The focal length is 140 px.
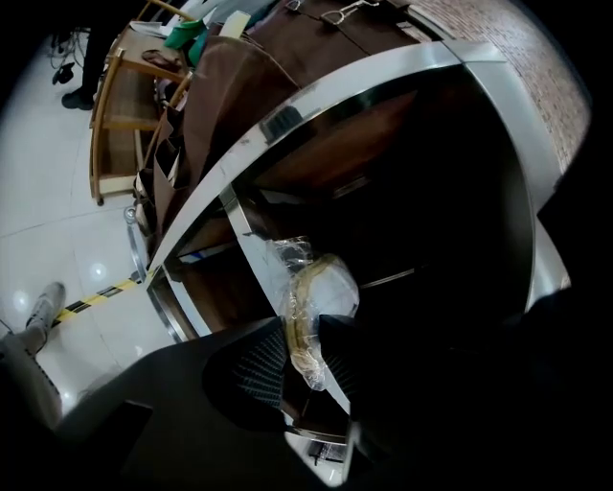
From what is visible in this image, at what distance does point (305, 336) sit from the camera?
9.1 cm

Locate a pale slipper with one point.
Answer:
[321, 292]

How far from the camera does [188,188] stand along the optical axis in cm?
14.7

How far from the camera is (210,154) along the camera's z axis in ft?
0.39

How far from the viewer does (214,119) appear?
95mm

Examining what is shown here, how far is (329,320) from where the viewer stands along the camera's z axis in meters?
0.08
